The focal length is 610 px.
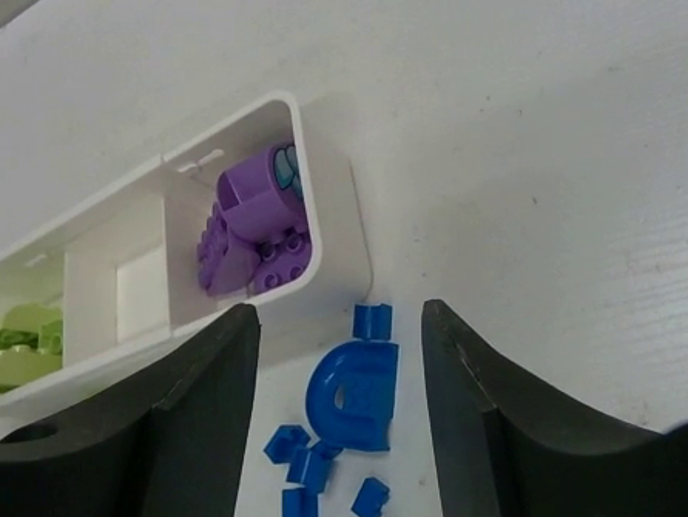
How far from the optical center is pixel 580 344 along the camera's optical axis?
0.241 metres

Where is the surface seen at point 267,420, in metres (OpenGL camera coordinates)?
(-0.039, -0.083, -0.316)

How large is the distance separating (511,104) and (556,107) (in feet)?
0.071

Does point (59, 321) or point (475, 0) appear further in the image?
point (59, 321)

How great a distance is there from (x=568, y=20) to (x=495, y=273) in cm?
12.3

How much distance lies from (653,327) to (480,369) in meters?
0.161

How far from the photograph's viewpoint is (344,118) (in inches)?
13.21

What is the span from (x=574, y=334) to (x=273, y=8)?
11.02 inches

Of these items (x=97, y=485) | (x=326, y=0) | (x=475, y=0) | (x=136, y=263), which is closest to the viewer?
(x=97, y=485)

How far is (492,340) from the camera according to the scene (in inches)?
10.27

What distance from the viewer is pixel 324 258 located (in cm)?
24.9

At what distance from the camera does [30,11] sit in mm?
591

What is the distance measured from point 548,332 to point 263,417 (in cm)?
15.2

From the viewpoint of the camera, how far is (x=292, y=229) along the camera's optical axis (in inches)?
11.82

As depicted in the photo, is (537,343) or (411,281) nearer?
(537,343)

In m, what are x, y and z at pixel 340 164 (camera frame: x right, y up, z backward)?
(-0.002, 0.048, -0.309)

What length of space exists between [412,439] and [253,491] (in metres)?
0.093

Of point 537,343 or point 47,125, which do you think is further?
point 47,125

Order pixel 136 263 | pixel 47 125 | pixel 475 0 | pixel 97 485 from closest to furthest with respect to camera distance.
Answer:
pixel 97 485
pixel 475 0
pixel 136 263
pixel 47 125

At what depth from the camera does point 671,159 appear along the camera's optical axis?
0.778ft

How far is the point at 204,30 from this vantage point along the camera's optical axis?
0.427 m

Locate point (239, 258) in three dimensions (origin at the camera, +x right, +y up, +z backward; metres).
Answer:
(-0.051, 0.000, -0.301)

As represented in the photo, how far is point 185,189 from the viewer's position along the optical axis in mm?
337
